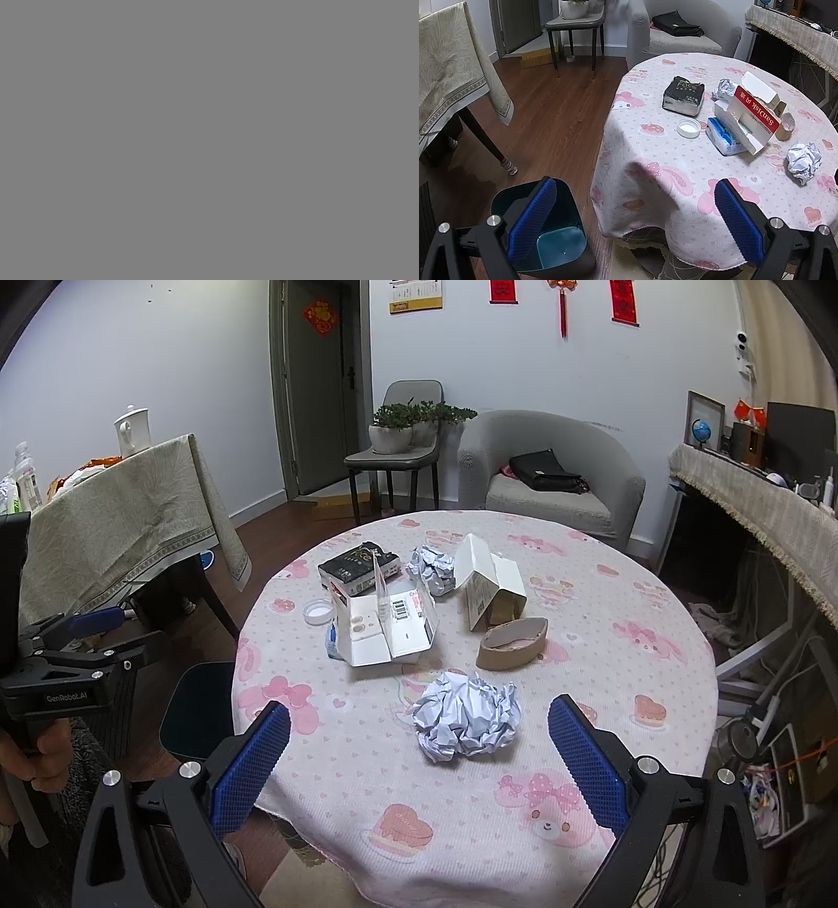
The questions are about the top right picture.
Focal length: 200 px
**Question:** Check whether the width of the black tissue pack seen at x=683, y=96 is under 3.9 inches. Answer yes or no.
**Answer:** yes

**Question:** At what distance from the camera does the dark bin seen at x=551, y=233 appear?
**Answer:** about 22.7 inches

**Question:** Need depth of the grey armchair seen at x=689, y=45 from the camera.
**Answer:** about 43.3 inches

